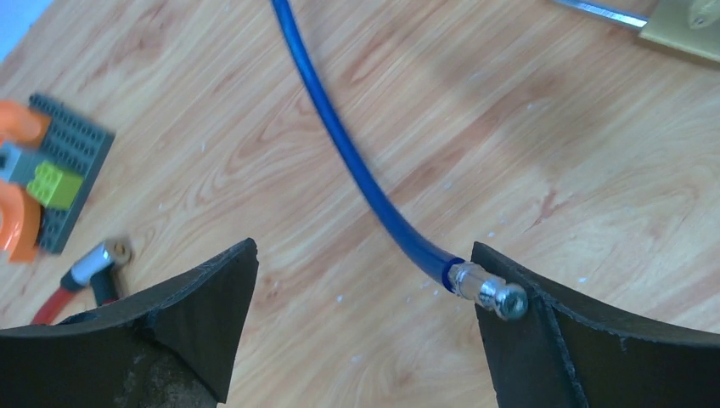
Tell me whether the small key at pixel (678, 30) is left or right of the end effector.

Right

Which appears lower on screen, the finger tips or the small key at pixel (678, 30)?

The finger tips

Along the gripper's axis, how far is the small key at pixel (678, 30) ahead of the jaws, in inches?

4.4 inches

